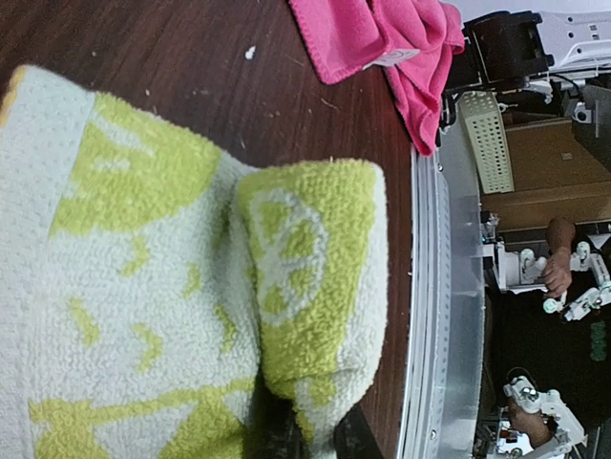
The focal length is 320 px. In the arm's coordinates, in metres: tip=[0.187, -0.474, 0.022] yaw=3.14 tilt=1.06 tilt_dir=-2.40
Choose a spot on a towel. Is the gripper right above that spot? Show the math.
Towel: pixel (175, 272)
Going straight down, the gripper lands at: (292, 399)
Gap right in the image ≈ -0.045 m
Gap up in the image ≈ 0.040 m
Image right, in the arm's axes = (cos(yaw), sin(yaw)) = (cos(3.14), sin(3.14)) = (-1.000, 0.002)
Image up, in the arm's axes = (-sin(yaw), cos(yaw)) = (-0.002, -1.000)
Move = gap right × image right + gap up × image up = -0.045 × (-1.000, 0.002) + 0.040 × (-0.002, -1.000) = (0.045, -0.040) m
Goal = tip + move = (0.187, -0.474) + (0.045, -0.040) = (0.232, -0.514) m
Distance to move = √(0.045² + (-0.040)²) = 0.060 m
Lined up (within 0.02 m)? 0.060 ≥ 0.02, so no
